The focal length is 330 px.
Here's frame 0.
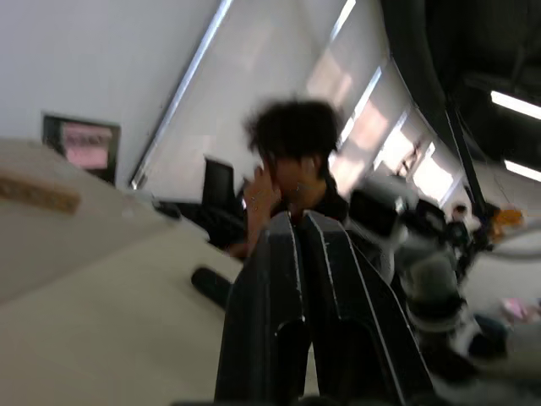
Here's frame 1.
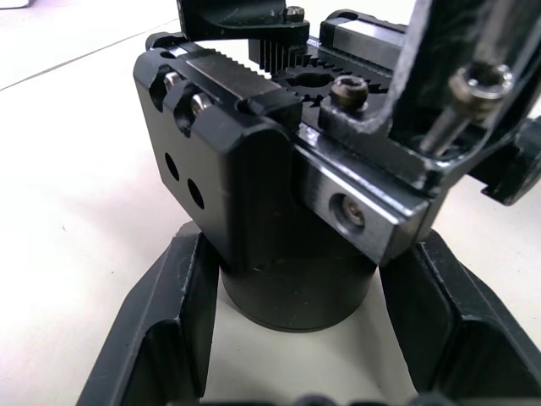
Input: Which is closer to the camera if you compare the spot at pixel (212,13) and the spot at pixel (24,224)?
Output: the spot at pixel (212,13)
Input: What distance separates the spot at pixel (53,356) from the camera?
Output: approximately 8.2 centimeters
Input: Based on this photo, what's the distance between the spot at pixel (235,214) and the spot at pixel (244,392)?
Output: approximately 4.8 centimeters
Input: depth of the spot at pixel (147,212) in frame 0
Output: approximately 81.0 centimeters
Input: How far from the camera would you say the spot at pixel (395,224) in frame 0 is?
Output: approximately 26.4 centimeters
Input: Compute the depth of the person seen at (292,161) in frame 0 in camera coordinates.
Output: approximately 86.0 centimeters
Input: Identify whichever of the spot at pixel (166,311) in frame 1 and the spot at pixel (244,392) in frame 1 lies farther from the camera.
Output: the spot at pixel (244,392) in frame 1
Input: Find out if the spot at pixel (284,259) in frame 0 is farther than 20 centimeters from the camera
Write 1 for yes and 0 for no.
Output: 0
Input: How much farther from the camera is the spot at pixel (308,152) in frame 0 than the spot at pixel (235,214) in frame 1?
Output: 80.3 centimeters
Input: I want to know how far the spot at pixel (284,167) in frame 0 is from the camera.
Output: approximately 86.5 centimeters
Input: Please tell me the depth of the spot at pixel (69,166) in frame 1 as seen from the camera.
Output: approximately 13.4 centimeters
